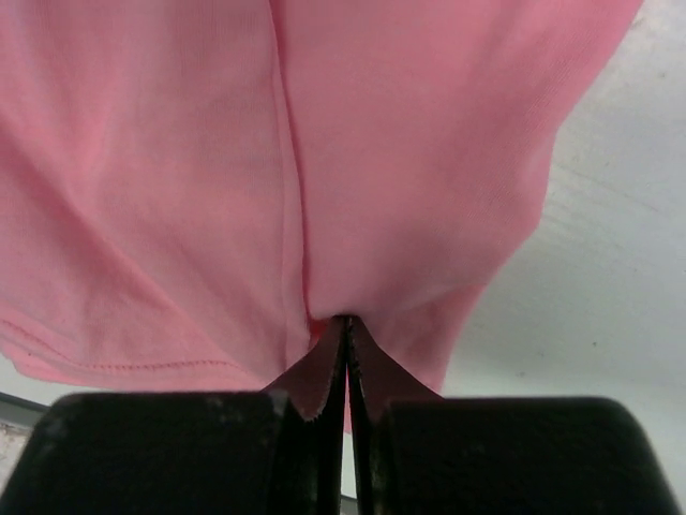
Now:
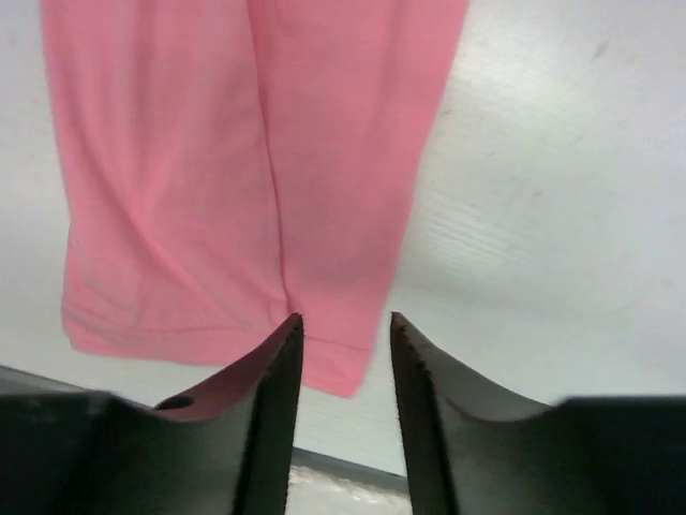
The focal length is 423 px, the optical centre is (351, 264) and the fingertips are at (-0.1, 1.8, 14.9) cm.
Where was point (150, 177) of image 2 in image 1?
[86, 134]
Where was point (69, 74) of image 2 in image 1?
out of view
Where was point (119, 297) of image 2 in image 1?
[57, 323]
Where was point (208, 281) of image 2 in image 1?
[192, 298]
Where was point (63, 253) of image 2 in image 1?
out of view
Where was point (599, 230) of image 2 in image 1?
out of view
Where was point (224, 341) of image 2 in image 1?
[221, 380]
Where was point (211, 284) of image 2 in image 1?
[197, 303]
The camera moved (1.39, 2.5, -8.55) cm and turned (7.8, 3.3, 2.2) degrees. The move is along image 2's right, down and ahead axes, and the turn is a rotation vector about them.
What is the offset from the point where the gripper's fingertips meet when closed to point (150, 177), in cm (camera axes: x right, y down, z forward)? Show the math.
Match in image 1: (86, 134)
Lens distortion: small
With the camera's turn undone = (86, 134) rotated by (-7.8, -3.3, -2.2) degrees = (56, 202)
Parallax in x = 56 - 150 = -94 px
Pixels from centre = 56 - 351 = -295 px
Depth = (focal length * move right - pixels from centre * move ahead) / parallax = (423 * 1.39 - (-295) * (-8.55)) / (-94) = (587.97 - 2522.25) / (-94) = -1934.28 / (-94) = 20.6 cm
Right of the camera = (x - centre x) * depth / focal length = (150 - 351) * 20.6 / 423 = -9.8 cm
Down from the camera = (y - centre y) * depth / focal length = (177 - 264) * 20.6 / 423 = -4.2 cm
Offset = (right, down, depth) - fingertips = (-9.8, -4.2, 20.6) - (-0.1, 1.8, 14.9) = (-9.7, -6.0, 5.7) cm
Would the fingertips close on that exact spot? no
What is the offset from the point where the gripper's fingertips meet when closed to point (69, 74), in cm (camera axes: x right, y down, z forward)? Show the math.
Match in image 1: out of view, so can't triangulate
Estimated depth: about 19.0 cm
Right of the camera: about -12.9 cm
Down from the camera: about -8.7 cm
Offset = (right, down, depth) - fingertips = (-12.9, -8.7, 19.0) - (-0.1, 1.8, 14.9) = (-12.8, -10.5, 4.1) cm
Would the fingertips close on that exact spot? no
